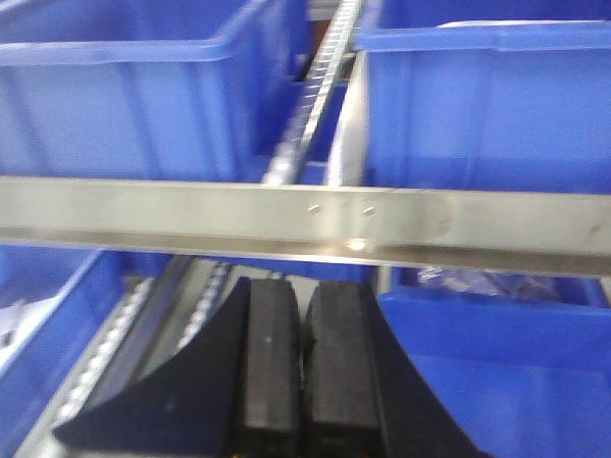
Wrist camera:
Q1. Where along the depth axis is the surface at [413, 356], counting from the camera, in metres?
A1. 1.004

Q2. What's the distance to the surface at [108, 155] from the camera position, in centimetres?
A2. 54.7

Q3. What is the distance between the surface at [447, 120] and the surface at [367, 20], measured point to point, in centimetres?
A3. 11.8

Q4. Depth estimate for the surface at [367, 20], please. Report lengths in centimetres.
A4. 44.2

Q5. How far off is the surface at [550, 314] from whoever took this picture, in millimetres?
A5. 901

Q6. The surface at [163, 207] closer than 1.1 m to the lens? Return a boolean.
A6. true

